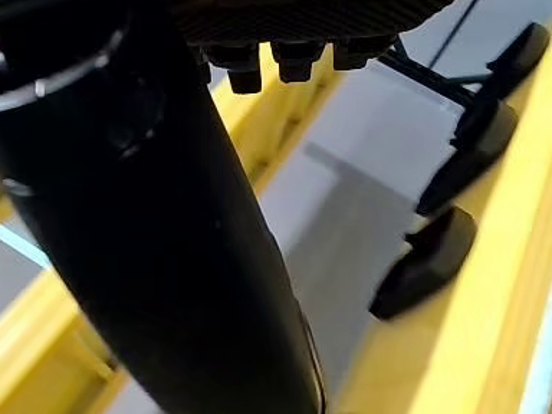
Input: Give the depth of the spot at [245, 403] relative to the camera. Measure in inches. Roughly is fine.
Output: approximately 4 in
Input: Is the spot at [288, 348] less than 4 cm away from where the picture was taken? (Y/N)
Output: N
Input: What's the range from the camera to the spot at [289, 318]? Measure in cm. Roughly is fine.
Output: approximately 9 cm
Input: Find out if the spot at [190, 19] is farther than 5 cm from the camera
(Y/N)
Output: Y
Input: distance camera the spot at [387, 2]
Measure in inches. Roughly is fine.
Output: approximately 3 in
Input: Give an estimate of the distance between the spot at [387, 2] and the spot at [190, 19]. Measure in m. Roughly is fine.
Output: approximately 0.03 m
